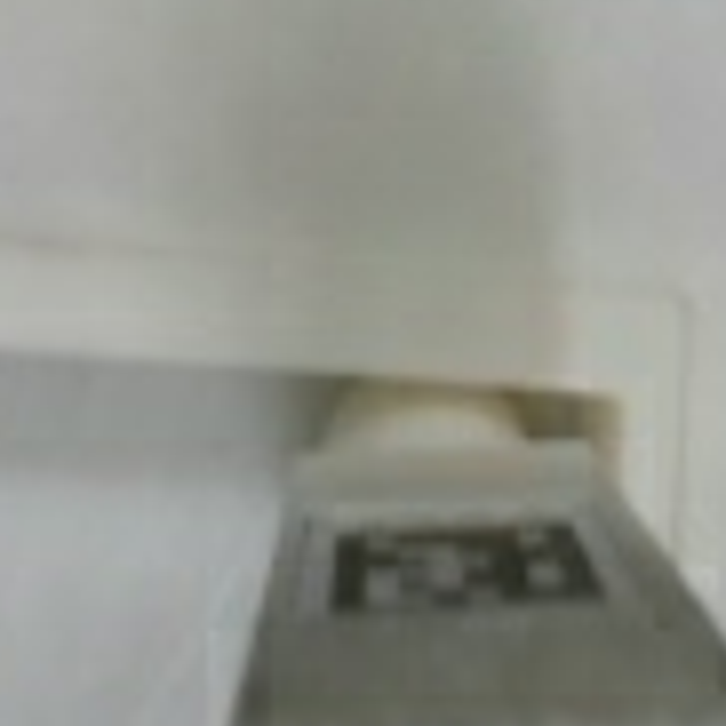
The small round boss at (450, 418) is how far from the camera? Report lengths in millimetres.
141 mm.
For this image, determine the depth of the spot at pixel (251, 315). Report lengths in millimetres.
134 mm.
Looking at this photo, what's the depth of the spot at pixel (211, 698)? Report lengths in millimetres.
166 mm.
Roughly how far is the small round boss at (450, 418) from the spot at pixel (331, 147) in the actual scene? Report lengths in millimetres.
23 mm.
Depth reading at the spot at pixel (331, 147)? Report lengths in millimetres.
132 mm.
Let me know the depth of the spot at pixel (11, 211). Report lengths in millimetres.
132 mm.
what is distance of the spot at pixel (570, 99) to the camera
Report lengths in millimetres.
132 mm.
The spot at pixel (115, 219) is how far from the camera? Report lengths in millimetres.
132 mm.
